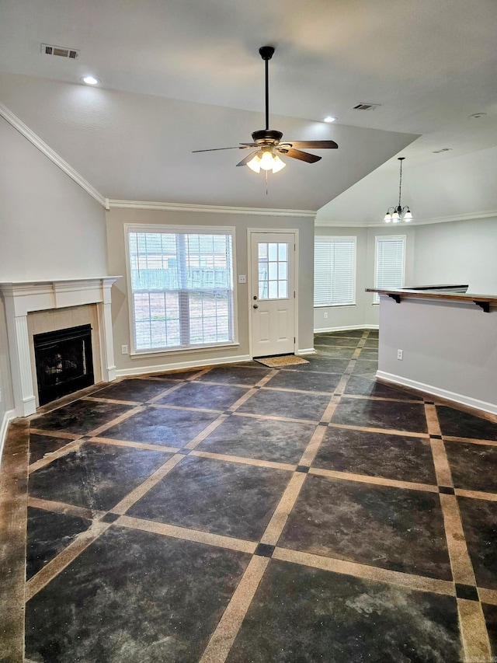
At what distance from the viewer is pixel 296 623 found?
1.71 metres

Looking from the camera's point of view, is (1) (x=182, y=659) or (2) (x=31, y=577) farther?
(2) (x=31, y=577)

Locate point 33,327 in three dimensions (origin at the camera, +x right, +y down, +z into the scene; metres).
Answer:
(-2.36, -0.04, 4.38)

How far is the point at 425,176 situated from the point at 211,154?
4.17 meters

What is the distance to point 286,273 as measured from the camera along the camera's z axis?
6.62 metres

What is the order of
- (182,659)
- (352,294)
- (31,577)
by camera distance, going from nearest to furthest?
(182,659)
(31,577)
(352,294)

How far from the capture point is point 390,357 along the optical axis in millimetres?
5246

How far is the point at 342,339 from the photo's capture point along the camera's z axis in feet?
26.9

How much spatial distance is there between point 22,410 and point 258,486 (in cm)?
281

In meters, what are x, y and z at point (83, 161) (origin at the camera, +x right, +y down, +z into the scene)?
(-1.87, -1.93, 4.53)

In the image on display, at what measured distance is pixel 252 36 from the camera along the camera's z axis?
2645 mm

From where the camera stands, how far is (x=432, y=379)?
15.3 ft

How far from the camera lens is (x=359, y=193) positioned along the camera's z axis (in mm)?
7660

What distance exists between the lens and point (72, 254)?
15.7 ft

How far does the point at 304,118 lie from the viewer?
4227 mm

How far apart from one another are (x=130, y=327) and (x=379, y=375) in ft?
11.6

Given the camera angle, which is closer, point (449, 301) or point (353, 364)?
point (449, 301)

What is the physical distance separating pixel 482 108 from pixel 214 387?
4.21 metres

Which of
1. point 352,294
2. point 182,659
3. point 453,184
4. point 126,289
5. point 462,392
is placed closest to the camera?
point 182,659

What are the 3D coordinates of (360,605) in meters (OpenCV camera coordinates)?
(0.50, 1.23, 1.79)

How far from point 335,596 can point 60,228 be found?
4.45m

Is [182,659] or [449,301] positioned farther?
[449,301]

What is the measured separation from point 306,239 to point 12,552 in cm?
575
